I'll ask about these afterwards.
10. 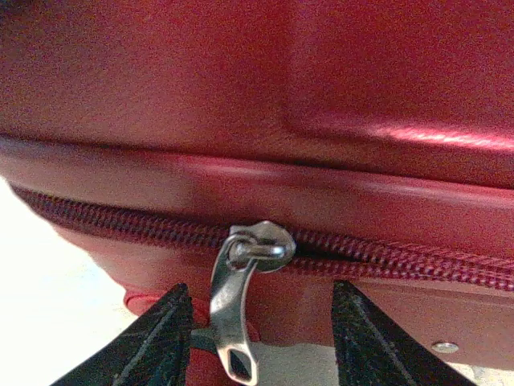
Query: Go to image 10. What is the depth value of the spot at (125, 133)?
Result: 8.5 centimetres
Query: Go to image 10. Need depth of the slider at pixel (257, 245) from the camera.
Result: 9.0 centimetres
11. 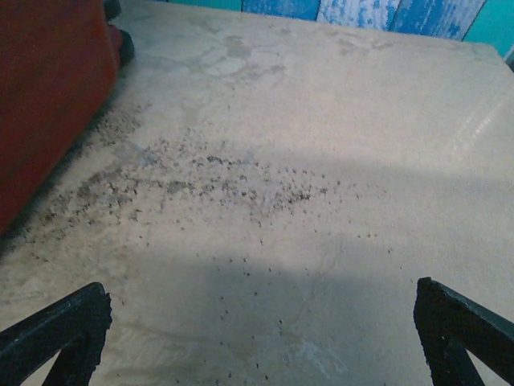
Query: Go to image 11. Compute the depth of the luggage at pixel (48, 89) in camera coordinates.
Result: 17.5 centimetres
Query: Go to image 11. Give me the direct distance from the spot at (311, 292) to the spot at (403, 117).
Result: 19.0 centimetres
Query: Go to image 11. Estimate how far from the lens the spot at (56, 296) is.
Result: 15.9 centimetres
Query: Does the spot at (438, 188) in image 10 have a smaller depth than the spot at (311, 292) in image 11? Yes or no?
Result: Yes
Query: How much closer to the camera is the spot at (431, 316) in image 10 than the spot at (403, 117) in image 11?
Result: 16.5 centimetres
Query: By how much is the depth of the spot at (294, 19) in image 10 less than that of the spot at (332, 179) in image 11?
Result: 14.8 centimetres
